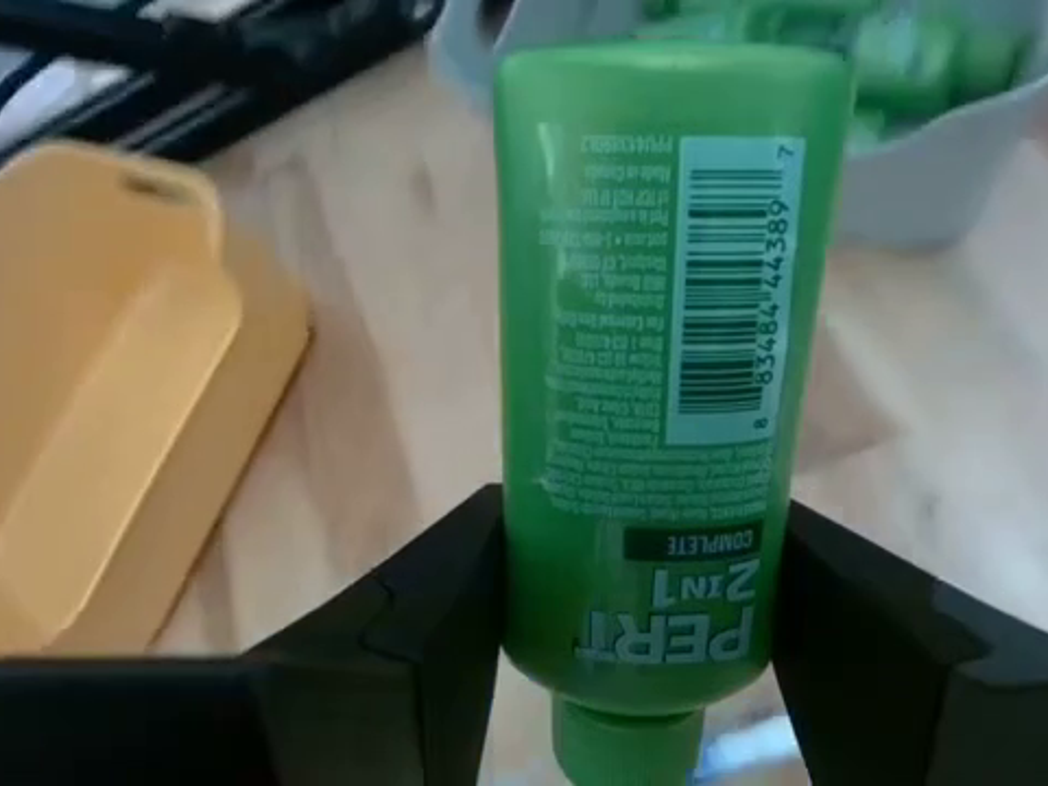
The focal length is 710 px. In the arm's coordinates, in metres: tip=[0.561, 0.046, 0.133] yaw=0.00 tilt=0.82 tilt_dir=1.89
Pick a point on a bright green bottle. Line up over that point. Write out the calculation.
Bright green bottle: pixel (662, 284)
Where the gripper would land: (632, 517)
Gap right in the picture ≈ 0.014 m
Gap up in the picture ≈ 0.013 m
Picture right, in the arm's axes = (cos(yaw), sin(yaw)) = (cos(0.00), sin(0.00)) = (1.000, 0.000)
Picture up, in the arm's axes = (-sin(yaw), cos(yaw)) = (0.000, 1.000)
Move = gap right × picture right + gap up × picture up = 0.014 × (1.000, 0.000) + 0.013 × (0.000, 1.000) = (0.014, 0.013) m
Target = tip + move = (0.561, 0.046) + (0.014, 0.013) = (0.575, 0.059) m
Length of the move = √(0.014² + 0.013²) = 0.019 m
Lined up before the move (within 0.02 m)? 0.019 < 0.02, so yes
